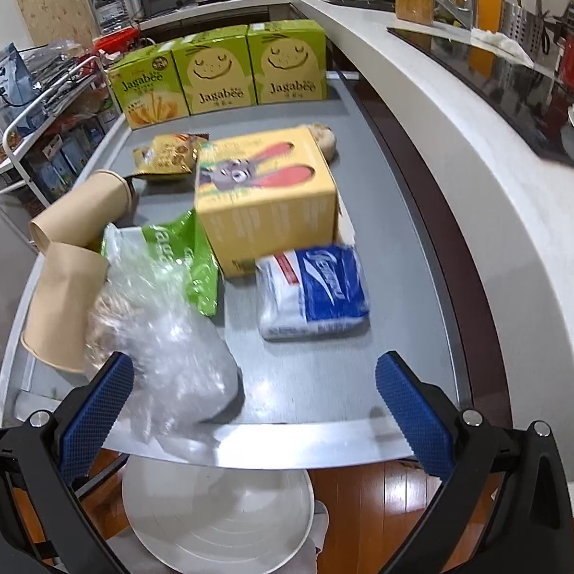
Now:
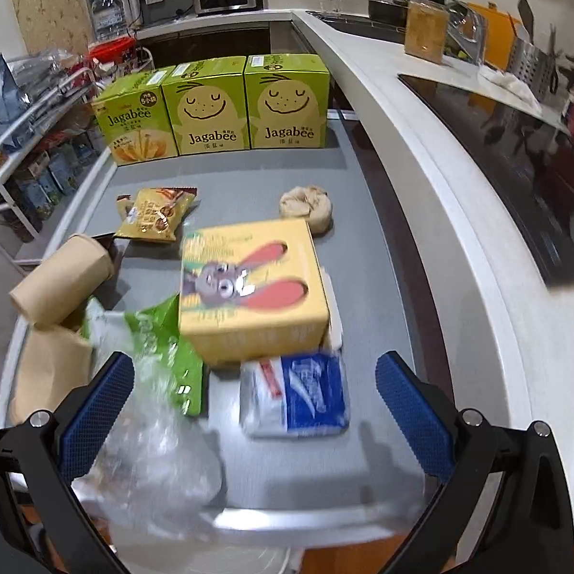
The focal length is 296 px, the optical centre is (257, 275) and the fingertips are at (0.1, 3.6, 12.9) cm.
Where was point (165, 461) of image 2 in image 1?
[177, 352]
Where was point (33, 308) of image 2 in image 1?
[53, 232]
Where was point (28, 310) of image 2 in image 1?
[47, 234]
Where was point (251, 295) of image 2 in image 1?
[262, 178]
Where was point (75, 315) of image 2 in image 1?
[93, 243]
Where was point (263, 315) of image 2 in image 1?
[275, 191]
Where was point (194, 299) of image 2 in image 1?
[209, 186]
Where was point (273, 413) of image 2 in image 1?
[291, 300]
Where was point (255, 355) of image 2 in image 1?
[269, 250]
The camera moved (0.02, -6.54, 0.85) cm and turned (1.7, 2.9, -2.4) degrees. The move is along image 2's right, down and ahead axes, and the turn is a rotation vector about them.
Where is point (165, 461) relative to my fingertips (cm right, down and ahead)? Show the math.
Same point in image 1: (177, 352)
Lens distortion: too large to triangulate
Depth ≈ 14.4 cm
Right of the camera ≈ -5.4 cm
Down from the camera ≈ 11.1 cm
Offset = (right, down, depth) − fingertips = (-5.4, 11.1, 14.4) − (0.1, 3.6, 12.9) = (-5.5, 7.5, 1.5) cm
Is that point where the fingertips would close? no
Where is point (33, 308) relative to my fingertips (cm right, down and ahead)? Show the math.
Same point in image 1: (53, 232)
Lens distortion: too large to triangulate
Depth ≈ 19.0 cm
Right of the camera ≈ -18.3 cm
Down from the camera ≈ 2.7 cm
Offset = (right, down, depth) − fingertips = (-18.3, 2.7, 19.0) − (0.1, 3.6, 12.9) = (-18.4, -0.9, 6.1) cm
Is that point where the fingertips would close? no
